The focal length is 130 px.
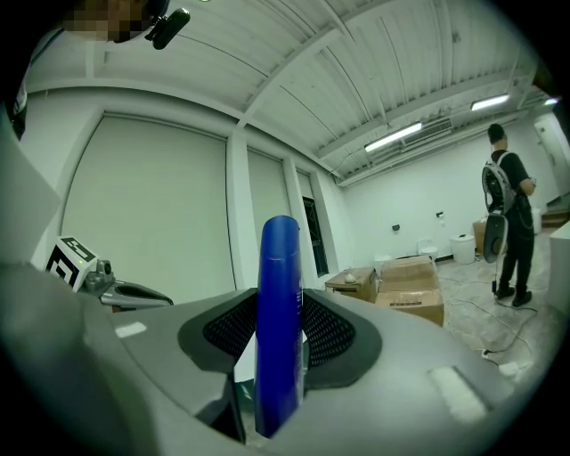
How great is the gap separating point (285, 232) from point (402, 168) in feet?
12.883

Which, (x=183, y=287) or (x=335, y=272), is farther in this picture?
(x=335, y=272)

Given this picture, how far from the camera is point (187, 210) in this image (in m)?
1.068

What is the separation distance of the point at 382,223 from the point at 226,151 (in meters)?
3.493

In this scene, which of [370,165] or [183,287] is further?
[370,165]

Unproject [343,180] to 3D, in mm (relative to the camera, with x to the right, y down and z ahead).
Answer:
(1565, -1180, 3221)

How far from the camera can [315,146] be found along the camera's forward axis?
2.338m

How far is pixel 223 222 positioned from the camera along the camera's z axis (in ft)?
4.208

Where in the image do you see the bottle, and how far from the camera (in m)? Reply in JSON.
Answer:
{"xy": [278, 257], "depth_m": 0.086}

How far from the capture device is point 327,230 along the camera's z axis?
2.463 metres

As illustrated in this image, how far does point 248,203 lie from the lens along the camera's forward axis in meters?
1.341

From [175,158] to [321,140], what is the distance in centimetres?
228.7

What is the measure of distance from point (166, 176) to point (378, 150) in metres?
3.820

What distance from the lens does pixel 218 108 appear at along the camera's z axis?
1147 mm

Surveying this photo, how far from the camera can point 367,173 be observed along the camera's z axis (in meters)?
2.775

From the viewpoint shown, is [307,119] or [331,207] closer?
[307,119]

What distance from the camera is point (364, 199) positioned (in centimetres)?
313.5

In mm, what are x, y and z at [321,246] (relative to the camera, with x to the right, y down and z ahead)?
(734, 398, 2522)
